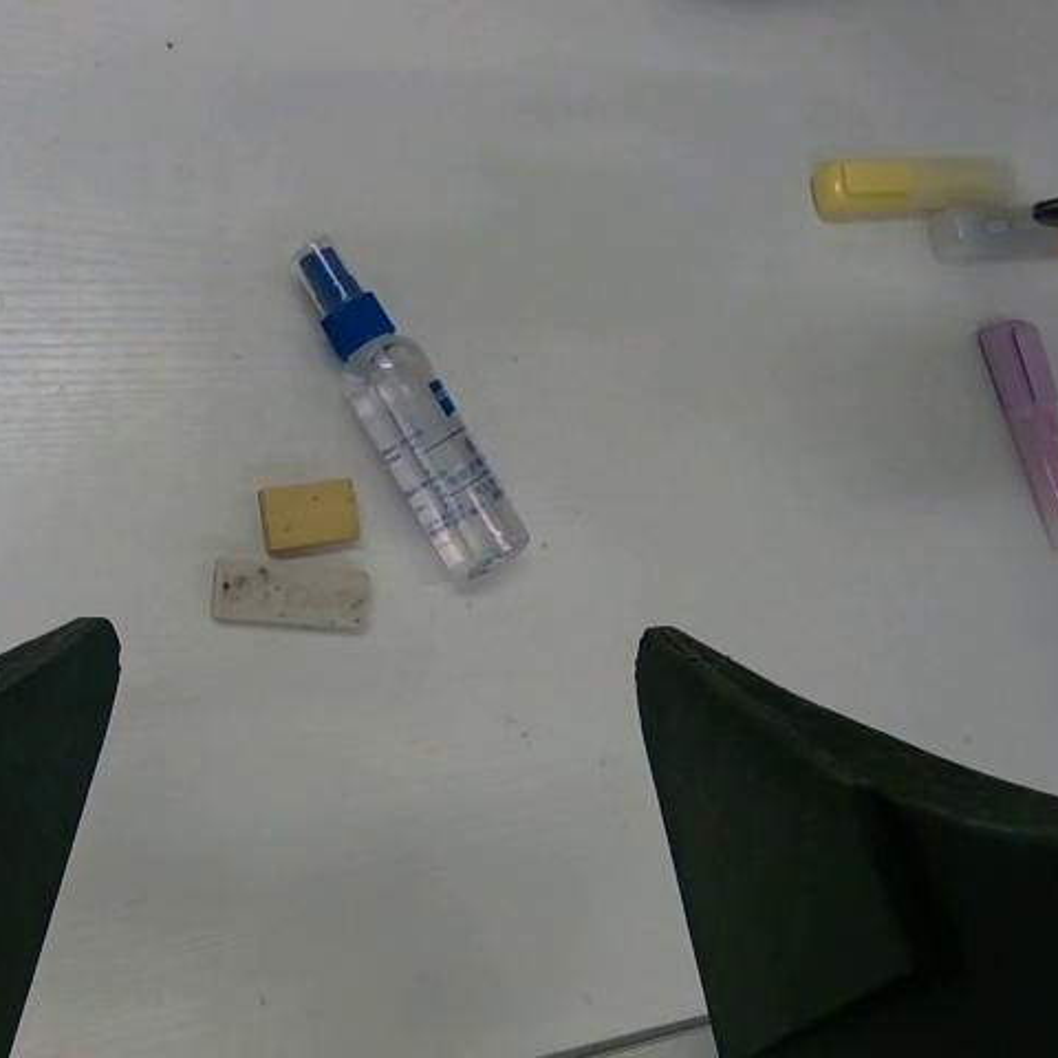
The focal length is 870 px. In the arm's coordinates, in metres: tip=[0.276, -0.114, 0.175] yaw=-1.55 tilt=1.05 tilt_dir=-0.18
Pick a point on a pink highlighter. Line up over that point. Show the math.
Pink highlighter: at (1012, 347)
Going straight down, the gripper lands at: (237, 646)
Error right in the picture ≈ 0.359 m
Error up in the picture ≈ 0.144 m
Picture right, in the arm's axes = (cos(yaw), sin(yaw)) = (cos(-1.55), sin(-1.55)) = (0.021, -1.000)
Picture up, in the arm's axes = (-sin(yaw), cos(yaw)) = (1.000, 0.021)
Move = error right * picture right + error up * picture up = 0.359 * (0.021, -1.000) + 0.144 * (1.000, 0.021) = (0.152, -0.356) m
New position = tip + move = (0.276, -0.114) + (0.152, -0.356) = (0.428, -0.470) m
Length of the move = sqrt(0.152^2 + (-0.356)^2) = 0.387 m
Lined up before the move (within 0.02 m)? 0.387 >= 0.02, so no
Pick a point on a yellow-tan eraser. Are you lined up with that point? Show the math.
Yellow-tan eraser: at (311, 516)
Going straight down, the gripper lands at: (237, 646)
Error right in the picture ≈ 0.023 m
Error up in the picture ≈ 0.045 m
Picture right, in the arm's axes = (cos(yaw), sin(yaw)) = (cos(-1.55), sin(-1.55)) = (0.021, -1.000)
Picture up, in the arm's axes = (-sin(yaw), cos(yaw)) = (1.000, 0.021)
Move = error right * picture right + error up * picture up = 0.023 * (0.021, -1.000) + 0.045 * (1.000, 0.021) = (0.045, -0.022) m
New position = tip + move = (0.276, -0.114) + (0.045, -0.022) = (0.321, -0.136) m
Length of the move = sqrt(0.045^2 + (-0.022)^2) = 0.050 m
Lined up (within 0.02 m)? 0.050 >= 0.02, so no
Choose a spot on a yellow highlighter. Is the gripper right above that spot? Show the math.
Yellow highlighter: at (856, 188)
Going straight down, the gripper lands at: (237, 646)
Error right in the picture ≈ 0.263 m
Error up in the picture ≈ 0.204 m
Picture right, in the arm's axes = (cos(yaw), sin(yaw)) = (cos(-1.55), sin(-1.55)) = (0.021, -1.000)
Picture up, in the arm's axes = (-sin(yaw), cos(yaw)) = (1.000, 0.021)
Move = error right * picture right + error up * picture up = 0.263 * (0.021, -1.000) + 0.204 * (1.000, 0.021) = (0.210, -0.259) m
New position = tip + move = (0.276, -0.114) + (0.210, -0.259) = (0.486, -0.373) m
Length of the move = sqrt(0.210^2 + (-0.259)^2) = 0.333 m
Lined up (within 0.02 m)? 0.333 >= 0.02, so no
